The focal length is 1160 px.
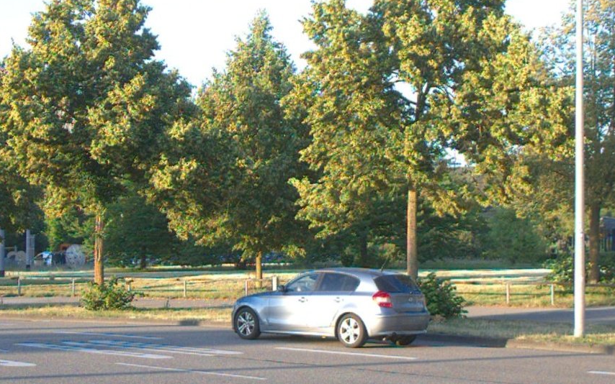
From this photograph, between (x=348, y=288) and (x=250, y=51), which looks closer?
(x=348, y=288)

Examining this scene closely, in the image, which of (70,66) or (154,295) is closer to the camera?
(70,66)

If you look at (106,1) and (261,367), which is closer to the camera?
(261,367)

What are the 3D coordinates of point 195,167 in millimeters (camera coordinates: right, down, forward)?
(-3083, -652, 31941)

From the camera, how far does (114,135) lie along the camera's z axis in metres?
30.8

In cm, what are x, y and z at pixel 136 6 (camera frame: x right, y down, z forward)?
(-491, -508, 3330)

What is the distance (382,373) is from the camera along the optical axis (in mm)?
16384

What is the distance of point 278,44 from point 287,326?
20.0m

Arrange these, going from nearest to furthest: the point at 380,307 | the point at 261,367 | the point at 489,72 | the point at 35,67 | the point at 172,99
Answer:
the point at 261,367, the point at 380,307, the point at 489,72, the point at 35,67, the point at 172,99

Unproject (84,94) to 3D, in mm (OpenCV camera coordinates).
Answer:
(-6322, -2658, 32669)

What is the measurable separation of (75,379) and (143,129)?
1833 cm

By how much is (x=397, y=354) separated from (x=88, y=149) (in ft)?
48.1

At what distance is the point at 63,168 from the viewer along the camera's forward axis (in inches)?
1275

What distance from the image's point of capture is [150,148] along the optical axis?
32.5m

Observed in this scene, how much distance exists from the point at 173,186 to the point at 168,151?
1190mm

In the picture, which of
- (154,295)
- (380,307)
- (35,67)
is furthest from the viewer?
(154,295)

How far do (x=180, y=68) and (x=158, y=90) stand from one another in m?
1.09

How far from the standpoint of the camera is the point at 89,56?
35345 millimetres

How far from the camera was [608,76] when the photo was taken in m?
32.2

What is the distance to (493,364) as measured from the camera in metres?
18.0

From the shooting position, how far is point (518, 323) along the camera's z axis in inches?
1046

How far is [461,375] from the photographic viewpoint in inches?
643

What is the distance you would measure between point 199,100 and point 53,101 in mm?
7981
